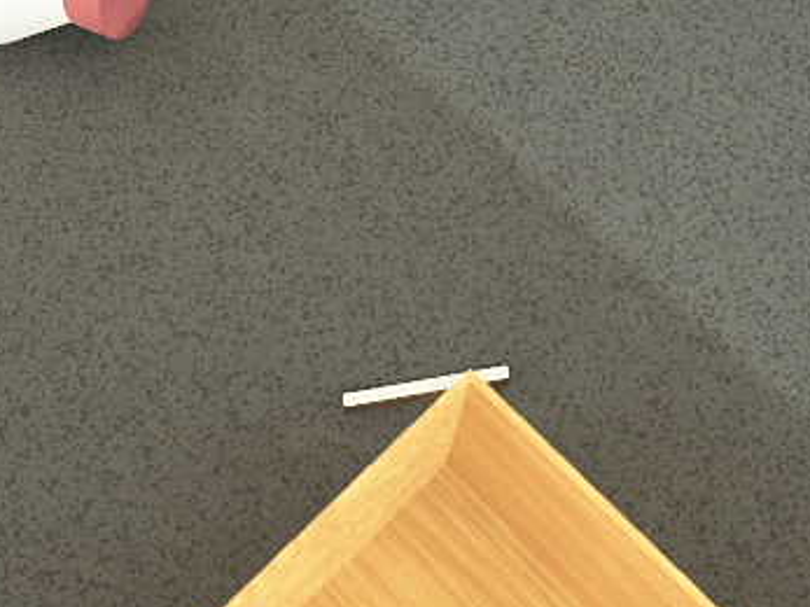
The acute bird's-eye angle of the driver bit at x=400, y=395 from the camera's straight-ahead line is 79 degrees.
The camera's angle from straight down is 18 degrees.
